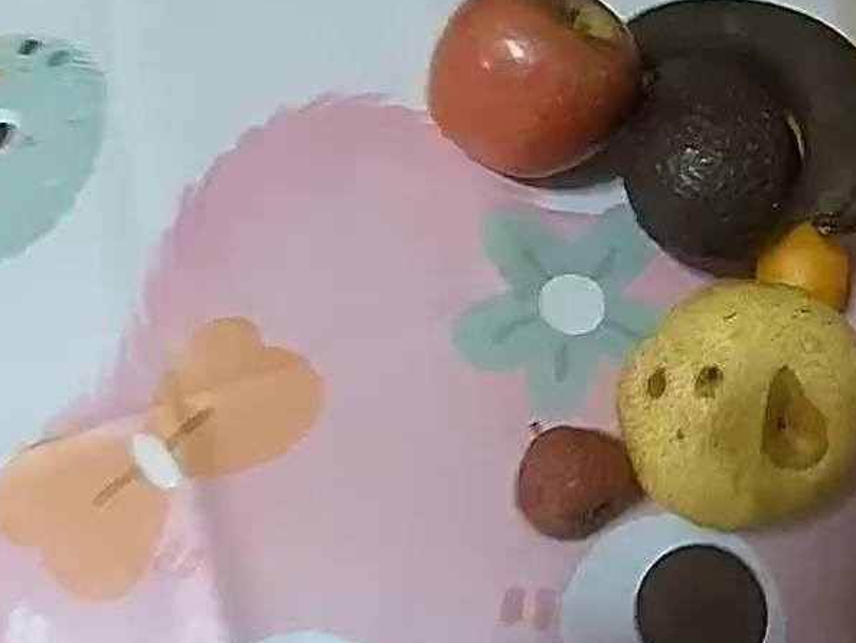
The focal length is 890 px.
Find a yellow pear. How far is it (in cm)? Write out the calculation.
Location: (750, 404)
Edge pixels: (747, 280), (747, 529)
Span in the image = 529 − 280 = 249 px
Actual span ≈ 6.5 cm
Depth = focal length × actual span ÷ span in the image = 890 × 6.5 ÷ 249 = 23.2 cm
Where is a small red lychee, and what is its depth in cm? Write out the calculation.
Location: (572, 480)
Edge pixels: (551, 428), (592, 533)
Span in the image = √((592 − 551)² + (533 − 428)²) = 113 px
Actual span ≈ 3.1 cm
Depth = focal length × actual span ÷ span in the image = 890 × 3.1 ÷ 113 = 24.4 cm
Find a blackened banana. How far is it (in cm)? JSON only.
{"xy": [822, 84], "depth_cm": 25.1}
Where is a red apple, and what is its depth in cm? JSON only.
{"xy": [536, 77], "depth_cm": 24.6}
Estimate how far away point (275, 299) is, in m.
0.272
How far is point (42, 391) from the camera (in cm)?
25.7
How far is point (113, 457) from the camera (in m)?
0.253
